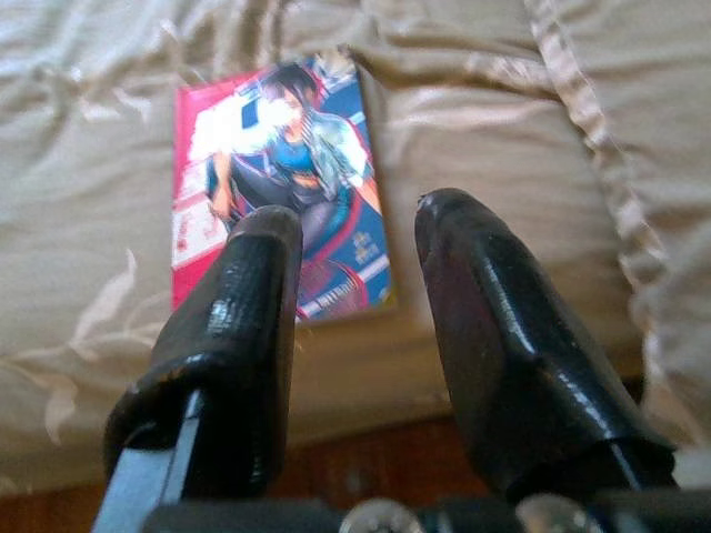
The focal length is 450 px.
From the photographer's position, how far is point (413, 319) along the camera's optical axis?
0.279m

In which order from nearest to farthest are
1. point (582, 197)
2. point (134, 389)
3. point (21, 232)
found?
point (134, 389) → point (582, 197) → point (21, 232)

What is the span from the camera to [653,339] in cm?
22.0

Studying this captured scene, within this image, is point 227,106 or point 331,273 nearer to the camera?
point 331,273

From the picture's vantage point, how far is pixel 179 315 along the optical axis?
70mm

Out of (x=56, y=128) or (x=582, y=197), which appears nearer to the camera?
(x=582, y=197)

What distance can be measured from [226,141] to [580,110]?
0.244 metres

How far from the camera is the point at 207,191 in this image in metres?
0.319

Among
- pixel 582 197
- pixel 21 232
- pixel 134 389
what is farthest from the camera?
pixel 21 232

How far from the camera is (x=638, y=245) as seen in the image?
9.11 inches

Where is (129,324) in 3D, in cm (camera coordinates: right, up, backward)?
(-14.9, -4.1, -29.7)

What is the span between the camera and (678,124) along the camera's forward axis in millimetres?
216

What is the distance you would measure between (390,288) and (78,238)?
0.233m

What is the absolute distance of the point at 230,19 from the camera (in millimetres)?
379

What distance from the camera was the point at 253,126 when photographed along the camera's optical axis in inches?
13.13

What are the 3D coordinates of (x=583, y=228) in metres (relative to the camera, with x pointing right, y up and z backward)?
(0.142, 0.021, -0.267)

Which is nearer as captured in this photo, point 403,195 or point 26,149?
point 403,195

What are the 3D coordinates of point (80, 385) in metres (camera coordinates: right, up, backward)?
(-0.184, -0.084, -0.301)

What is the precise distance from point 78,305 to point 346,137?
8.69 inches

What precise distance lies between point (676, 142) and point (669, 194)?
2.6cm

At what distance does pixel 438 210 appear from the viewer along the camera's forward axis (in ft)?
0.295

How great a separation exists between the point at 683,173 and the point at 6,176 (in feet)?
1.506

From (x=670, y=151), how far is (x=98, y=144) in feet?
1.270
